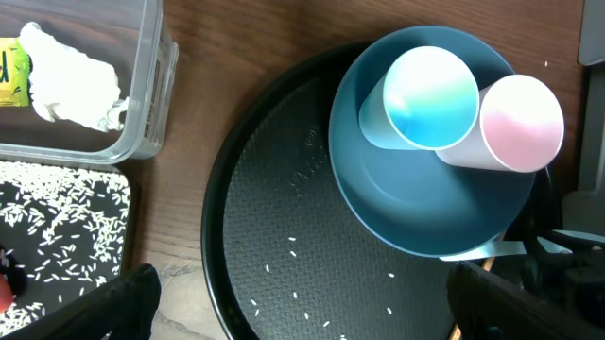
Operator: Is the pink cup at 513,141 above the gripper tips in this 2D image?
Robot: yep
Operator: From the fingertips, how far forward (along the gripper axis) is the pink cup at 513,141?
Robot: 150 mm
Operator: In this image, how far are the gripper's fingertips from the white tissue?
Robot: 244 mm
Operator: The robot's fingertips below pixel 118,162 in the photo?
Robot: yep
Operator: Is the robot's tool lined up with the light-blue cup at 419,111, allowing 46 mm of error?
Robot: nope
